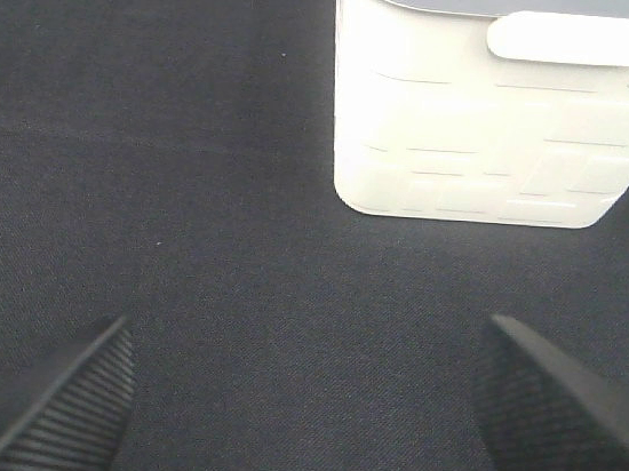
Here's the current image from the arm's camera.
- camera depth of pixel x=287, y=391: 0.326 m.
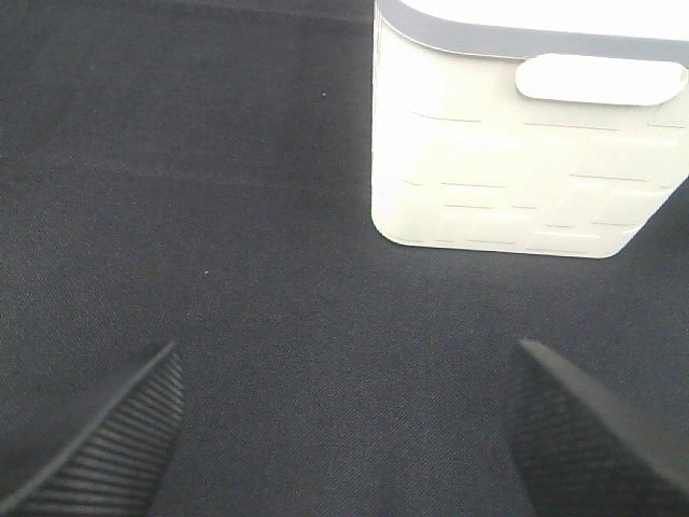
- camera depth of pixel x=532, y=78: 0.269 m.
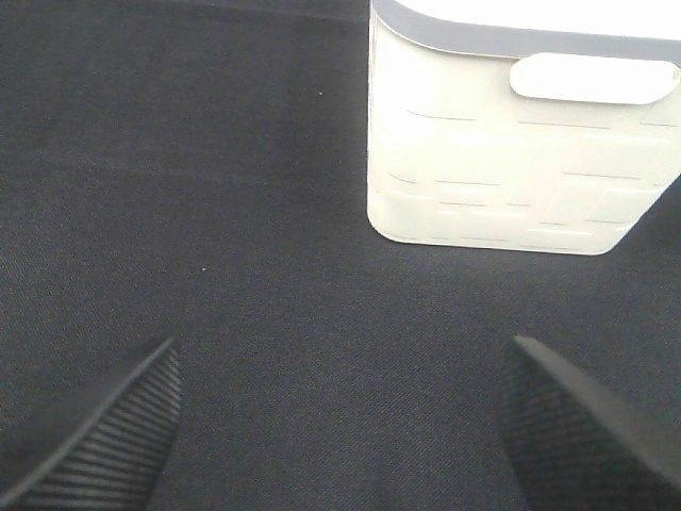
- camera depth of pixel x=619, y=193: 0.339 m.
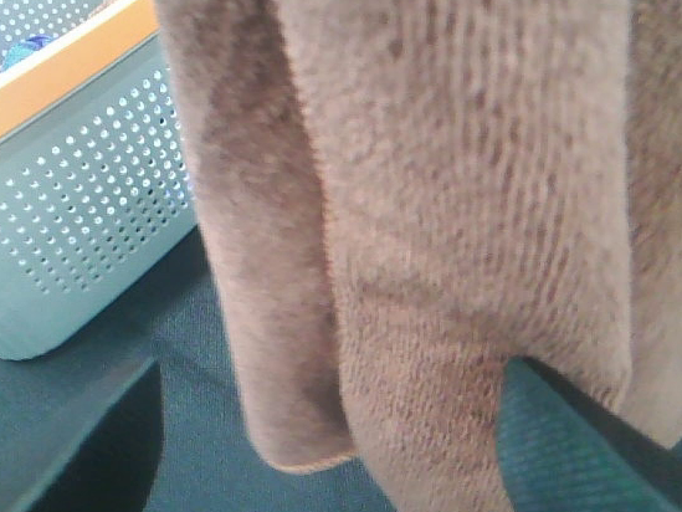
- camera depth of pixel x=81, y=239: 0.382 m.
